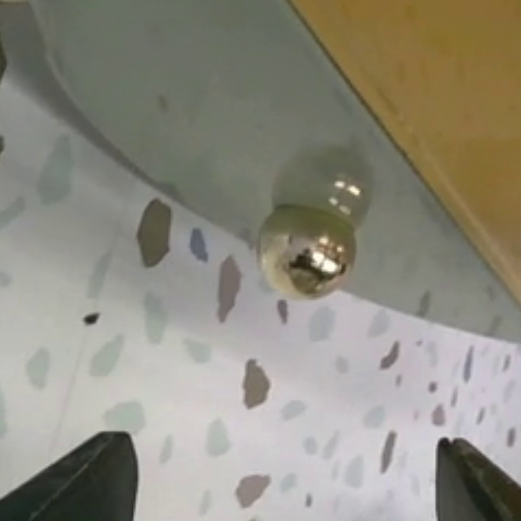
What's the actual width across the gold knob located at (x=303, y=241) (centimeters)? 2.2 cm.
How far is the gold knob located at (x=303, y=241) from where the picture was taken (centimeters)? 18.9 cm.
